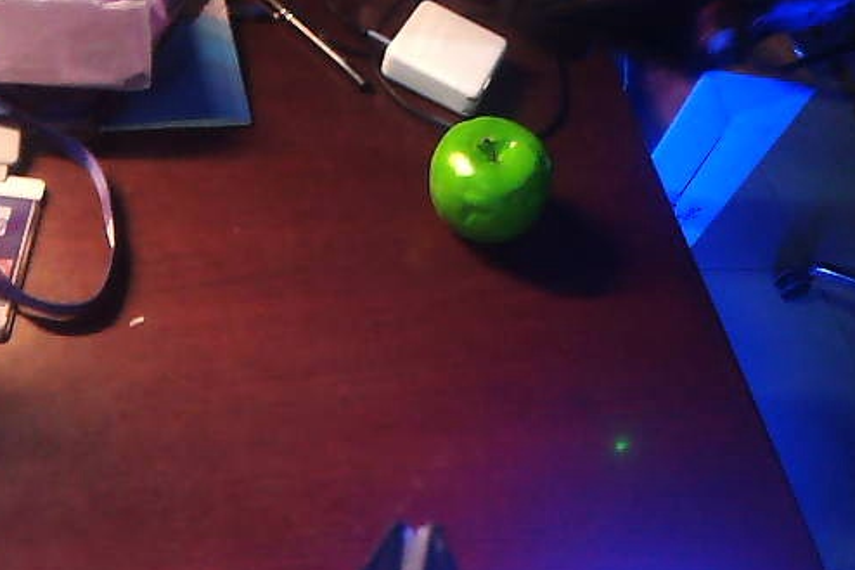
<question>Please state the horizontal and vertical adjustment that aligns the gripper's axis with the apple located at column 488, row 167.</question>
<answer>right 0.4 centimeters; down 13.0 centimeters</answer>
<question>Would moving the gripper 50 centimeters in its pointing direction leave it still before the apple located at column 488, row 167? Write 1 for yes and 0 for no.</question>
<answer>0</answer>
